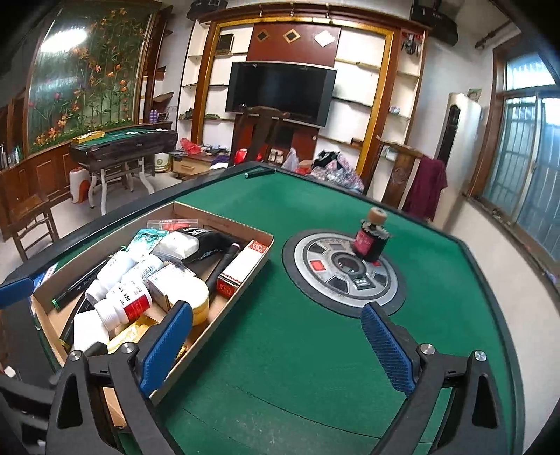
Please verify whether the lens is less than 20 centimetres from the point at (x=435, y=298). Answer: nope
